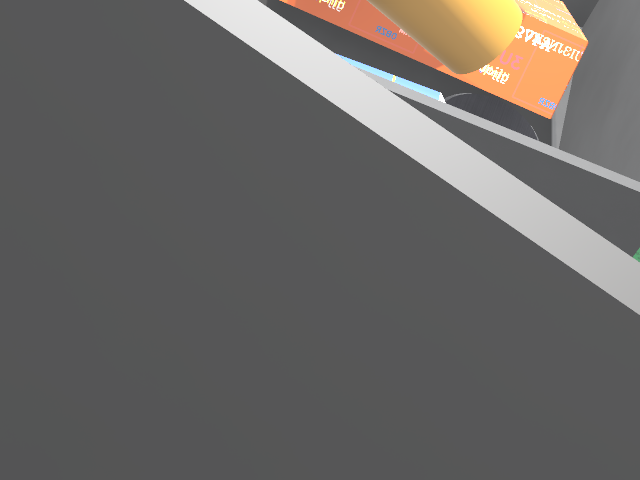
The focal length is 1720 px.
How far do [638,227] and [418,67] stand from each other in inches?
13.95

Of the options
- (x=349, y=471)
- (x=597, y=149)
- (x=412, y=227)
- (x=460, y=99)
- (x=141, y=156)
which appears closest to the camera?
(x=412, y=227)

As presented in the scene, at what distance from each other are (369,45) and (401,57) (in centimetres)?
2.6

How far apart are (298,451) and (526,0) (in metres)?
0.618

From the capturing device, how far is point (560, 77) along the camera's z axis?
115.9cm

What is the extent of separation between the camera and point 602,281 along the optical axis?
54.3cm

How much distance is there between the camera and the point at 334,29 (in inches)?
50.36

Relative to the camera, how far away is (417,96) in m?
0.939

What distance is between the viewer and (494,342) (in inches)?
22.84

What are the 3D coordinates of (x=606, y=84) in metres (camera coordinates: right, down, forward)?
(0.200, -0.108, 1.198)

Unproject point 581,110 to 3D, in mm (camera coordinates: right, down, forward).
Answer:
(190, -94, 1248)

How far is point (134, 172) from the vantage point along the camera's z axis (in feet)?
2.054

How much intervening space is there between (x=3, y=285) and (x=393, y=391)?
18.5 centimetres

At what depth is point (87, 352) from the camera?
707mm

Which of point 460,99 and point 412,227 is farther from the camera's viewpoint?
point 460,99

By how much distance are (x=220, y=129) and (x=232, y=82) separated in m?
0.022

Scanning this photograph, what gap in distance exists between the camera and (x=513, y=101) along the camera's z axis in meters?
1.165

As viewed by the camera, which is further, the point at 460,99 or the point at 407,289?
the point at 460,99

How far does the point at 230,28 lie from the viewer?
1.843 feet

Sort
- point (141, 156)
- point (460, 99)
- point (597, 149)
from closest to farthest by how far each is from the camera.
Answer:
1. point (141, 156)
2. point (597, 149)
3. point (460, 99)

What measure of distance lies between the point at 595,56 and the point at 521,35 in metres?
0.142

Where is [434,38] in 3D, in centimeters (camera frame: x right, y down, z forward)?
(7.1, -12.4, 106.1)
